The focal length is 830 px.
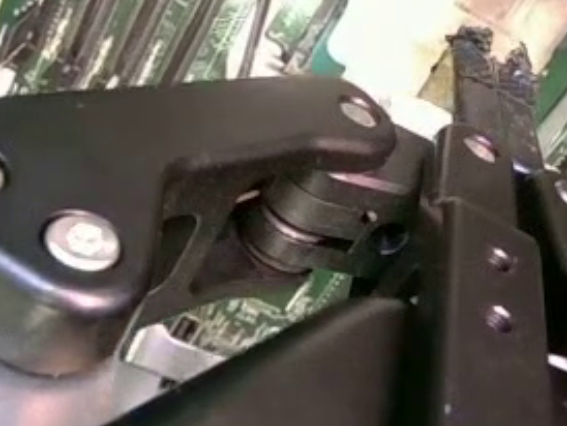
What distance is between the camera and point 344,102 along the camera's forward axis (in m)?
0.115

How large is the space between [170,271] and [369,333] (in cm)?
2.8

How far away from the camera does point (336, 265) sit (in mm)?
114

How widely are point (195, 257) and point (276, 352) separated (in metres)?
0.029

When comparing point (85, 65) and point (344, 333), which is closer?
point (344, 333)

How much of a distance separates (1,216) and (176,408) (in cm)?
2.2

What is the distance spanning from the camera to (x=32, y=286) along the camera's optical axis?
68 millimetres

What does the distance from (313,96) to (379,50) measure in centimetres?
6.6

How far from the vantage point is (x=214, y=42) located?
184 millimetres

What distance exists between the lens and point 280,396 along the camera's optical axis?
71 millimetres

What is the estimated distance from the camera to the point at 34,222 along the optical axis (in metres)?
0.073

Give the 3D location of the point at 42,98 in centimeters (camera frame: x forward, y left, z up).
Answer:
(8.7, 2.4, 1.2)

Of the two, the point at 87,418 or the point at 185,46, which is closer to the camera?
the point at 87,418

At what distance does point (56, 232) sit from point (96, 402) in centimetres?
1.5

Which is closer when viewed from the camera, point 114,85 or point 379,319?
point 379,319

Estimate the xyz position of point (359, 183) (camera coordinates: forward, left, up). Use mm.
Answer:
(109, -10, 4)

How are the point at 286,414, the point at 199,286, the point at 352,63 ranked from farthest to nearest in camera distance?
the point at 352,63 → the point at 199,286 → the point at 286,414

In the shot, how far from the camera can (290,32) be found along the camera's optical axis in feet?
0.584

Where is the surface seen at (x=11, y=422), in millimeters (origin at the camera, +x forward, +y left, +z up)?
(70, 21, -16)

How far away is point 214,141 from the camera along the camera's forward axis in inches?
3.70

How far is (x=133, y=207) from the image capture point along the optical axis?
0.080 m

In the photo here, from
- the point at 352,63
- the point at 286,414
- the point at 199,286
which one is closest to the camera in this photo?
the point at 286,414
